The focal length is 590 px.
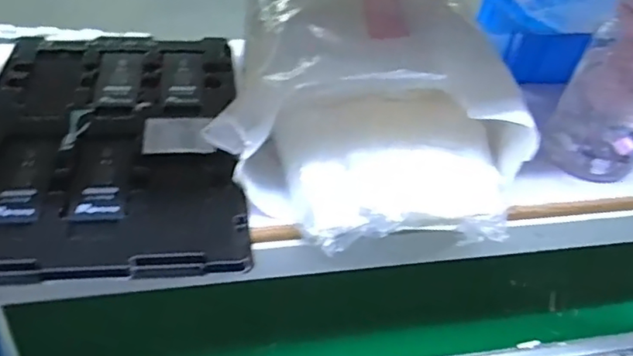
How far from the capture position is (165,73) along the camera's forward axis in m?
0.600

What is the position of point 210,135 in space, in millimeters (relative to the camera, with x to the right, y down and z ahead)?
(-75, -30, 415)

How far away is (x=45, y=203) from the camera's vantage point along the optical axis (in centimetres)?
44.4

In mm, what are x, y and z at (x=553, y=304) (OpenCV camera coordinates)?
(291, 156, 742)

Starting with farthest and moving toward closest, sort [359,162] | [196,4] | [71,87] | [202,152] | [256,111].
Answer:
[196,4] > [71,87] > [202,152] > [359,162] > [256,111]

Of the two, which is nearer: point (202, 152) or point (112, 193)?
point (112, 193)

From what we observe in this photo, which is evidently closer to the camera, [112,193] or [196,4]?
[112,193]

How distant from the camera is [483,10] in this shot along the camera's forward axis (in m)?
0.707

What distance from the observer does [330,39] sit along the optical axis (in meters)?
0.440

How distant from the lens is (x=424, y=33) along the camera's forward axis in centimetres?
43.9

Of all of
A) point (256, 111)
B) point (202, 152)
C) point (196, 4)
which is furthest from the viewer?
point (196, 4)

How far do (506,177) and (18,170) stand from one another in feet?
1.287

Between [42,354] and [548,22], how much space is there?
646 millimetres

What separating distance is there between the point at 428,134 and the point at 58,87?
35.1 cm

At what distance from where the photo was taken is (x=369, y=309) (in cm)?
73.4

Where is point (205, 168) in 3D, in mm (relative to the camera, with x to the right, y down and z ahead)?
(-93, -8, 493)

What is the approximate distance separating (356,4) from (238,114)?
138 mm

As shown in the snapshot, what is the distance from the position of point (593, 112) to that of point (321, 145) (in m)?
0.245

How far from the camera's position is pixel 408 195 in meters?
0.454

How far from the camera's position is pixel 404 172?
17.87 inches

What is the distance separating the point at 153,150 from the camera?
503 millimetres

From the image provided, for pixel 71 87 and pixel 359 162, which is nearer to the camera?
pixel 359 162

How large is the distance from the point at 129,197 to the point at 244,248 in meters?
0.101
